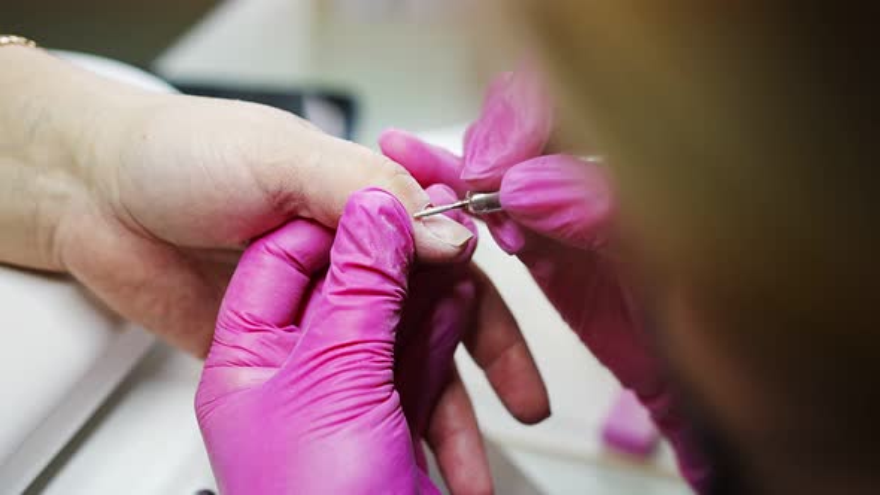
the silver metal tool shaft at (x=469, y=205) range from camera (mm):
287
